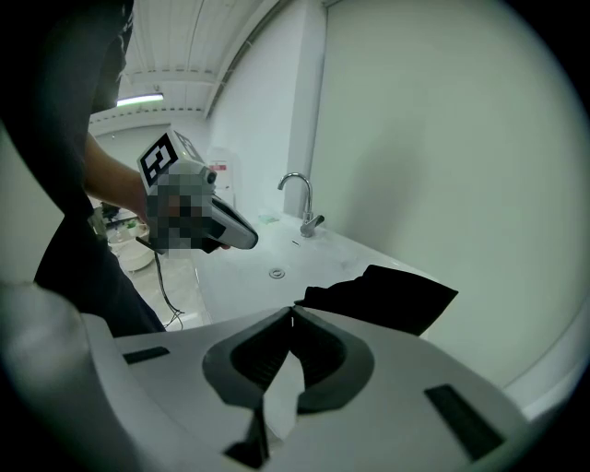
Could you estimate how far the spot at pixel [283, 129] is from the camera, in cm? 66.8
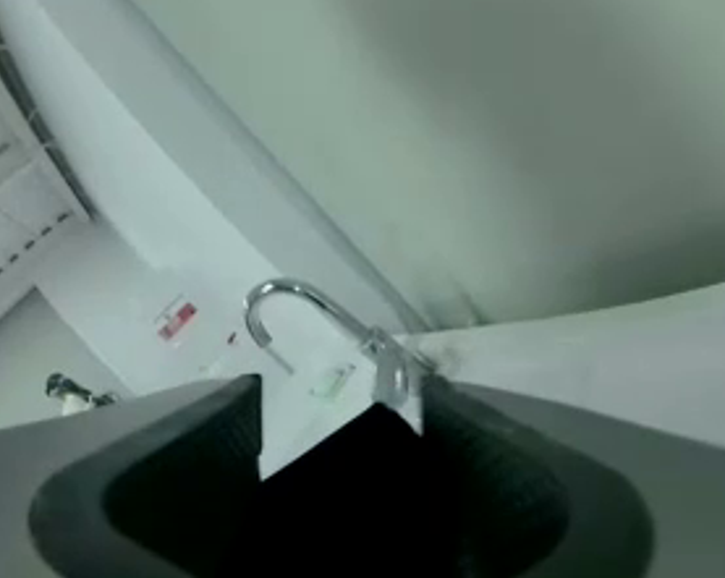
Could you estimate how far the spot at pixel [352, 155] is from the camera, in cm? 60.4
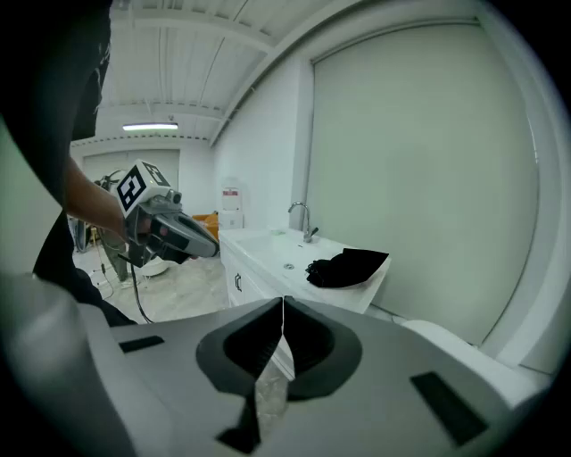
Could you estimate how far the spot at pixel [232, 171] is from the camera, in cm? 216.8
